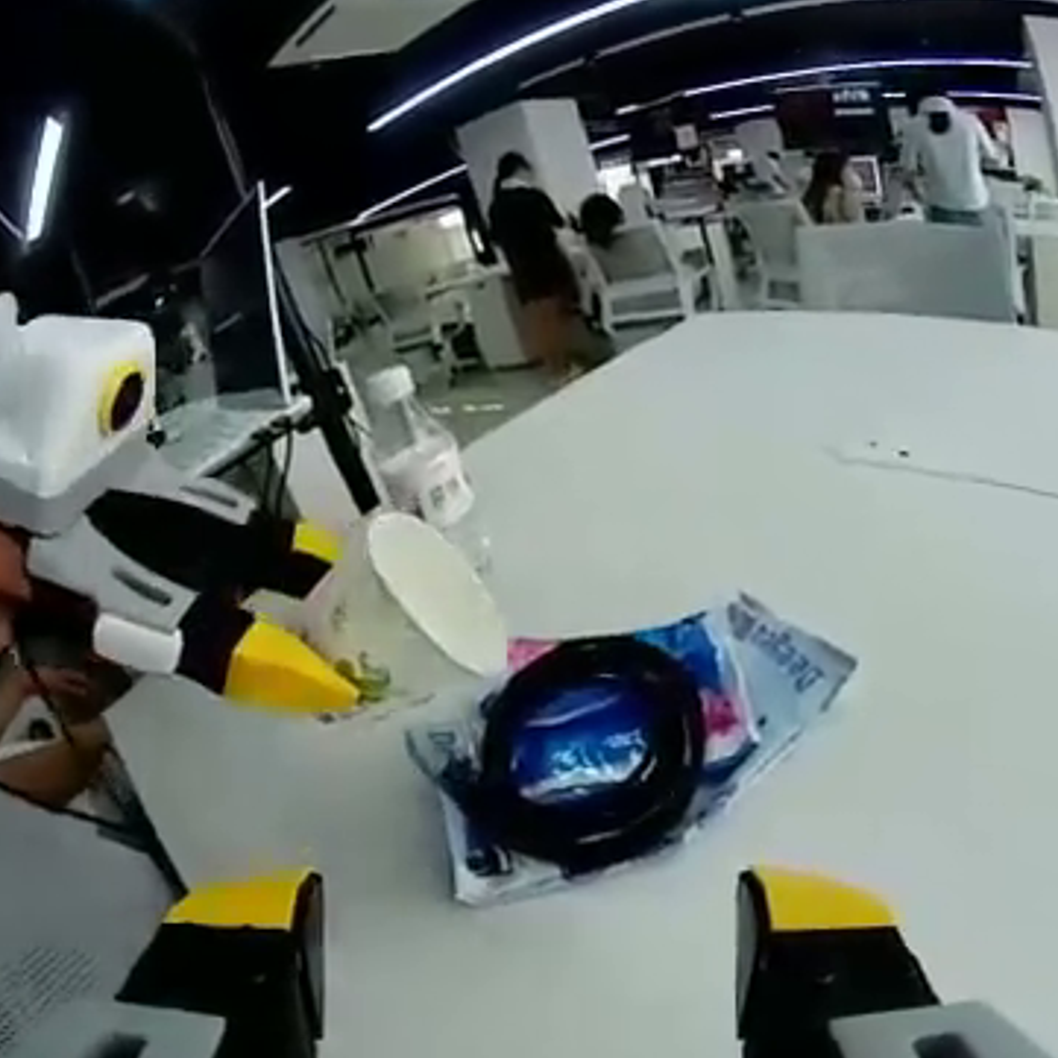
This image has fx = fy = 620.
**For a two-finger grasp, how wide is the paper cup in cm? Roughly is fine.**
6

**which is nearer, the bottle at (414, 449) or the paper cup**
paper cup

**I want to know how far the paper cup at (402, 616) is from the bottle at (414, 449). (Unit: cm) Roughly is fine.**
24

